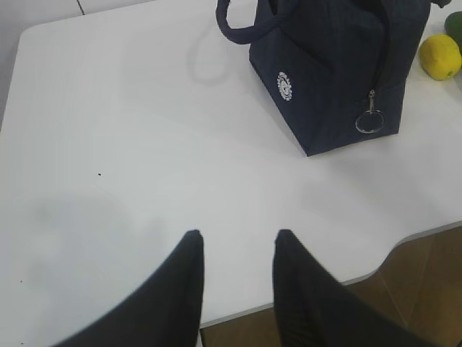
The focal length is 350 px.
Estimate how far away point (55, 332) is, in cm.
33.1
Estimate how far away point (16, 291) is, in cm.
35.5
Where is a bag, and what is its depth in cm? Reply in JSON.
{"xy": [330, 61], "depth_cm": 33.7}
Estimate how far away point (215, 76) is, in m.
0.54
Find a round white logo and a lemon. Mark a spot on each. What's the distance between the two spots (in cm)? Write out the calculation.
Round white logo: at (284, 86), depth: about 43.0 cm
Lemon: at (440, 56), depth: about 48.5 cm
Gap across the image: about 22.5 cm
Depth gap = 48.5 - 43.0 = 5.5 cm
Straight-line distance = sqrt(gap across the image^2 + depth gap^2) = sqrt(22.5^2 + 5.5^2) = 23.2 cm
